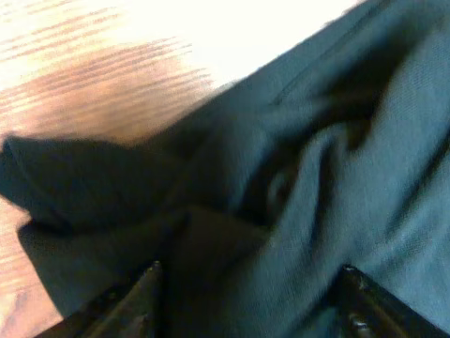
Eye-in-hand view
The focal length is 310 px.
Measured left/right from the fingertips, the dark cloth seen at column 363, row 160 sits 4.0 centimetres right.
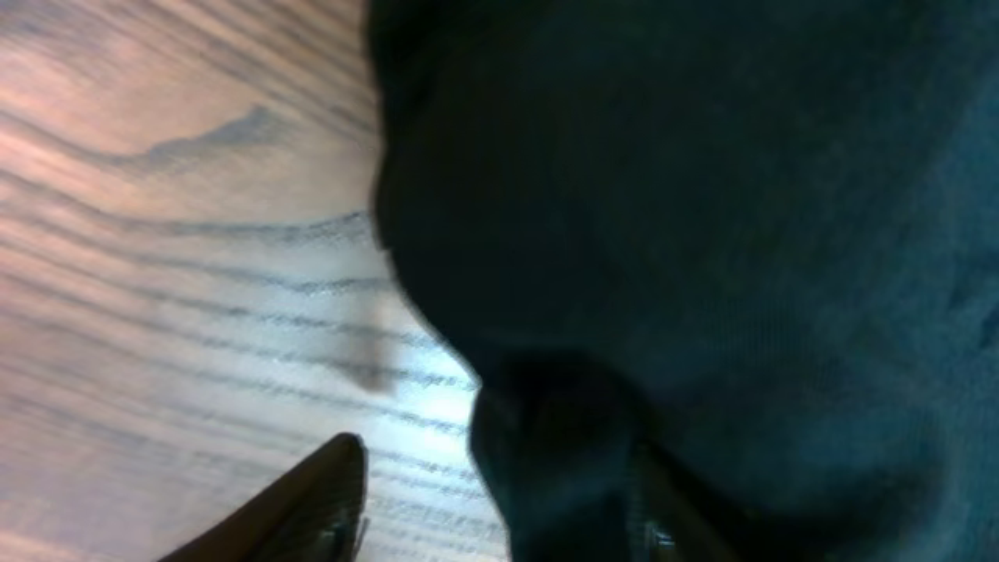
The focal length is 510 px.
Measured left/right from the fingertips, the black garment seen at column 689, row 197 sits 3.4 centimetres right.
